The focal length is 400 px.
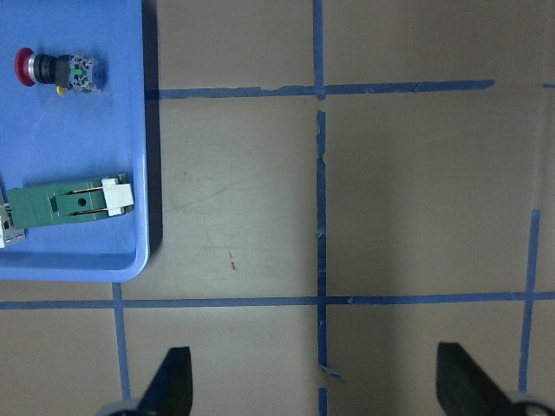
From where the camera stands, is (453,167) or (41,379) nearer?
(453,167)

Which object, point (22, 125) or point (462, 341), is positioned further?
point (462, 341)

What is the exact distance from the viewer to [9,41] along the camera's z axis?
0.430 metres

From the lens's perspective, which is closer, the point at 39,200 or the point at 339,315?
the point at 39,200

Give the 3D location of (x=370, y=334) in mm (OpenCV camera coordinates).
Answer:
(108, 148, 476)

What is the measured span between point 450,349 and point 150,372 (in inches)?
17.37

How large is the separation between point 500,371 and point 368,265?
0.686ft

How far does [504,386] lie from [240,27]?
516 mm

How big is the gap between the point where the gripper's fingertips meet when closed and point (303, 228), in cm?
29.9

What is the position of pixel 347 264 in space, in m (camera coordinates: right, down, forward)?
(0.078, 0.064, 0.463)

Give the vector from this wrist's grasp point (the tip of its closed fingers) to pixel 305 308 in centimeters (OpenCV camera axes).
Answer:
(1.8, 5.9, 31.3)

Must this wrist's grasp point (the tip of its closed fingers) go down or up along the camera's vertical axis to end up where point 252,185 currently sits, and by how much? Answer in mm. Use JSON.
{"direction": "up", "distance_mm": 84}

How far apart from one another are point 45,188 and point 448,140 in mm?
434

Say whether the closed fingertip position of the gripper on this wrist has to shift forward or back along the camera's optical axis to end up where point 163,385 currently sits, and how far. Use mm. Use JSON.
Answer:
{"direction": "back", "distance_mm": 41}

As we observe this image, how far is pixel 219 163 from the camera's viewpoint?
446mm

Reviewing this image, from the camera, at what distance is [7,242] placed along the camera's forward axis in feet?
1.417

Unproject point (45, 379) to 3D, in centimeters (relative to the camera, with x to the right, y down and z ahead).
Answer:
(-28.9, 20.9, 49.4)

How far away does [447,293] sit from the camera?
466 mm

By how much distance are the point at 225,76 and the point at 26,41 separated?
0.711ft

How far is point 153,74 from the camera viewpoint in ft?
1.416

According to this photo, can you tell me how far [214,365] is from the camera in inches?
19.17

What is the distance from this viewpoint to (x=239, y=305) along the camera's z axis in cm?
47.3

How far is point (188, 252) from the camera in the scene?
0.464m

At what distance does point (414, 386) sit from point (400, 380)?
0.019 meters

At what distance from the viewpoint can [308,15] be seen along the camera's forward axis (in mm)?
419
